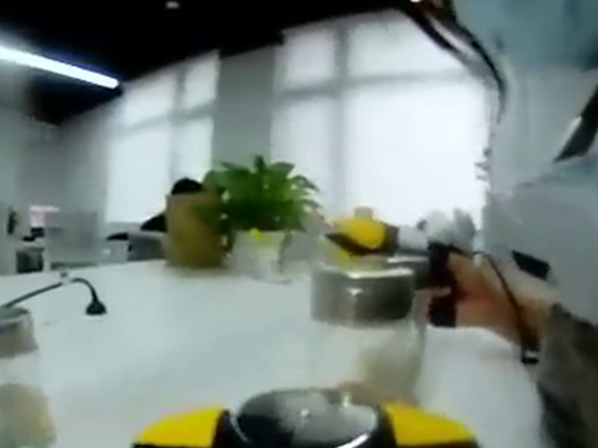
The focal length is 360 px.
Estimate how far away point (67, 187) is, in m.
4.520
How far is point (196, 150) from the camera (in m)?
3.404
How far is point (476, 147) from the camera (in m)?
2.309
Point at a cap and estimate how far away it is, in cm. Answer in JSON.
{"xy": [349, 297], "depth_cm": 17.5}
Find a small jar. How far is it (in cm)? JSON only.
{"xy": [7, 354], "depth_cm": 15.6}
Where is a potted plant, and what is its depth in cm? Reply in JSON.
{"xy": [264, 201], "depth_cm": 108.2}
